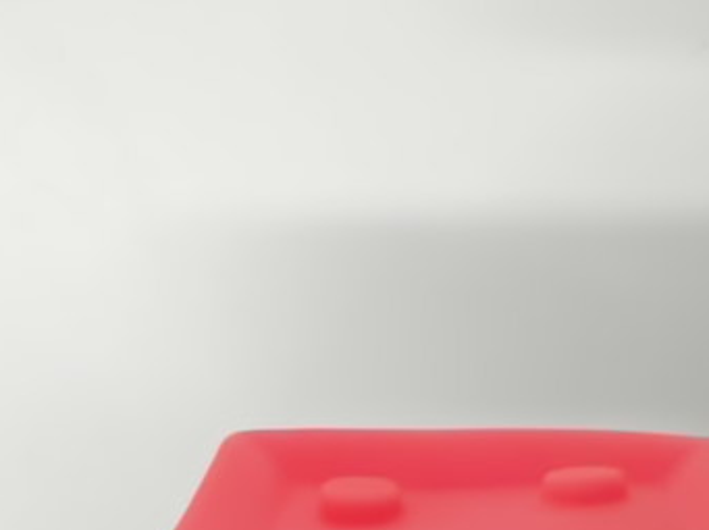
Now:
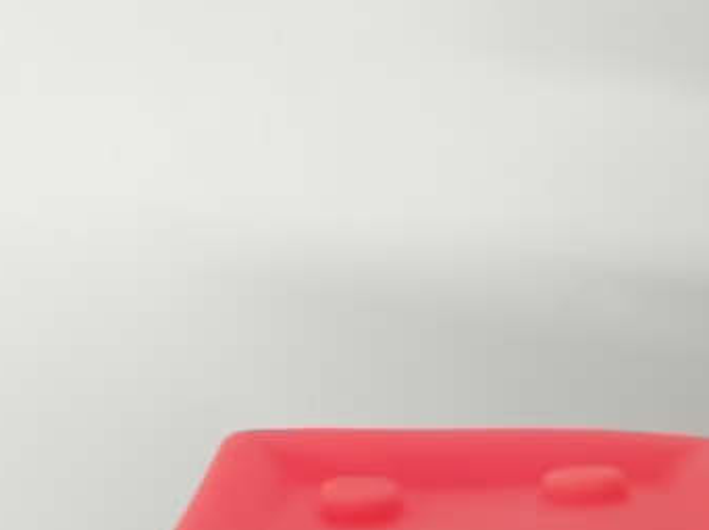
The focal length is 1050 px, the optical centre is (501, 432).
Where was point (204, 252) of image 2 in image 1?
[345, 65]
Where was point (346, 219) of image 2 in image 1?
[475, 5]
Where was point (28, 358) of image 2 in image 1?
[194, 205]
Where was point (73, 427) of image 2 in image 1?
[246, 267]
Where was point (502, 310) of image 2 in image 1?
[639, 70]
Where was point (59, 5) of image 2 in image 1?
out of view
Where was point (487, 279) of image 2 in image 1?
[621, 41]
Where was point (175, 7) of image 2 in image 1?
out of view
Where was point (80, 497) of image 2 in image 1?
[261, 338]
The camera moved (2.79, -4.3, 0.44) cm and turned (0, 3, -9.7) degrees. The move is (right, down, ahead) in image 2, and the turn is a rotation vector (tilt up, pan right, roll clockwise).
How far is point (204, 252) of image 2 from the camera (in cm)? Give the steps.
In image 1: (345, 65)
Lens distortion: small
With the camera's turn undone = (345, 65) rotated by (0, -3, 9.7) degrees = (353, 36)
Parallax in y = 36 - 252 = -216 px
Pixels from centre = 36 - 432 = -396 px
Depth = (focal length * move down - pixels from centre * move ahead) / parallax = (1050 * (-4.3) - (-396) * 0.44) / (-216) = (-4515 - (-174.24)) / (-216) = -4340.76 / (-216) = 20.1 cm
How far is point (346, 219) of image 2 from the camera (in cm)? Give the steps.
In image 1: (475, 5)
Lens distortion: small
With the camera's turn undone = (475, 5) rotated by (0, -3, 9.7) degrees = (493, 2)
Parallax in y = 2 - 219 = -217 px
Pixels from centre = 2 - 432 = -430 px
Depth = (focal length * move down - pixels from centre * move ahead) / parallax = (1050 * (-4.3) - (-430) * 0.44) / (-217) = (-4515 - (-189.2)) / (-217) = -4325.8 / (-217) = 19.9 cm
